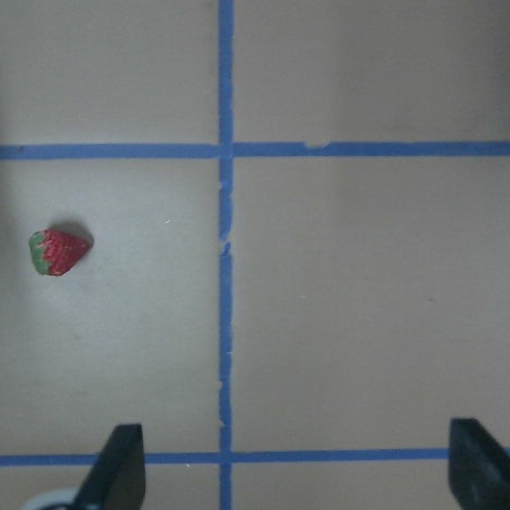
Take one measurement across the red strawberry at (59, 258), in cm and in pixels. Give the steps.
Physical size: about 3.1 cm
Edge pixels: (59, 231), (59, 275)
Size in pixels = 275 - 231 = 44 px
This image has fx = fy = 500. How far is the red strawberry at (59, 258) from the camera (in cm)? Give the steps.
Distance = focal length * physical size / size in pixels = 500 * 3.1 / 44 = 35.2 cm
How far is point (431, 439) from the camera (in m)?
0.41
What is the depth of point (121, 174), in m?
0.36
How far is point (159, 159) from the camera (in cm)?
35.8
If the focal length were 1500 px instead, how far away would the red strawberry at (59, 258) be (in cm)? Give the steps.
Distance = focal length * physical size / size in pixels = 1500 * 3.1 / 44 = 105.7 cm
